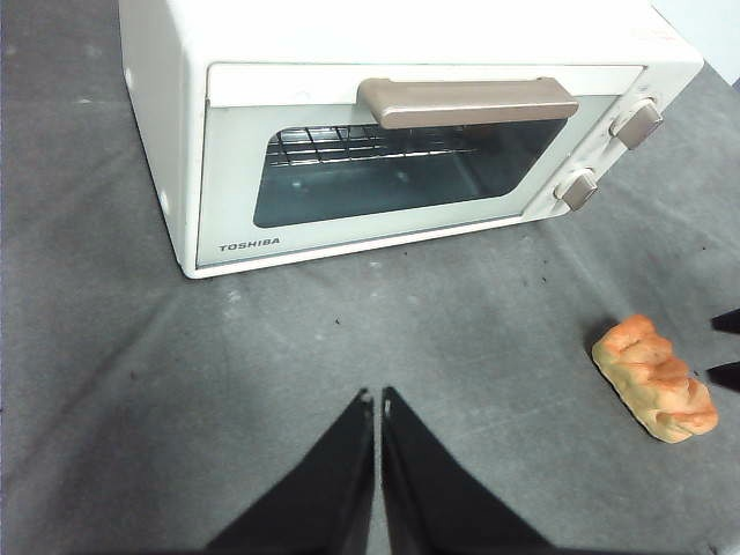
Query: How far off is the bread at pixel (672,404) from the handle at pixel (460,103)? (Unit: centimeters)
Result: 29.3
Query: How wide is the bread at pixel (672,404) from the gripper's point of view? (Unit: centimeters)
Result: 5.5
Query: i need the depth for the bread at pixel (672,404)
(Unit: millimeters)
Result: 405
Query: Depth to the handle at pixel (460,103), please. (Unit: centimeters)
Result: 27.3
